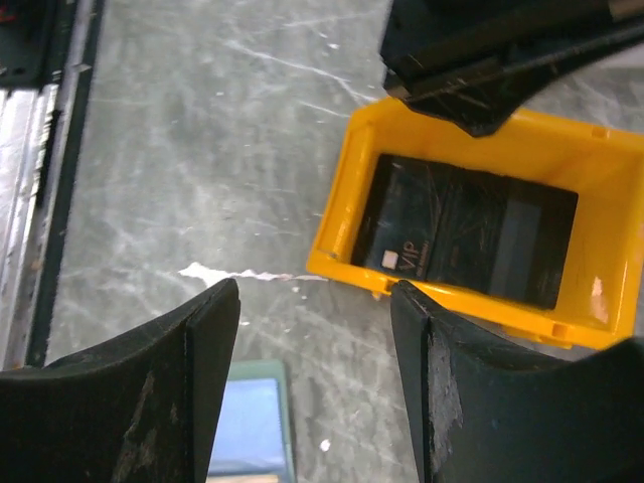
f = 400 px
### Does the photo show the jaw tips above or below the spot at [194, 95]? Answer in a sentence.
In the photo, the jaw tips are below the spot at [194, 95].

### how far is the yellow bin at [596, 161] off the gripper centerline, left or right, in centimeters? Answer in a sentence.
The lateral shift required before the jaws line up with the yellow bin at [596, 161] is 16.3 cm right.

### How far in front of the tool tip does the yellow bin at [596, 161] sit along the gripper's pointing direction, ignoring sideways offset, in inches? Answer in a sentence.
The yellow bin at [596, 161] lies ahead of the gripper tips, along the gripper axis, by 4.1 in.

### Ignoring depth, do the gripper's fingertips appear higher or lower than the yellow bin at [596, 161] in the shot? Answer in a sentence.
In the shot, the gripper's fingertips appear lower than the yellow bin at [596, 161].

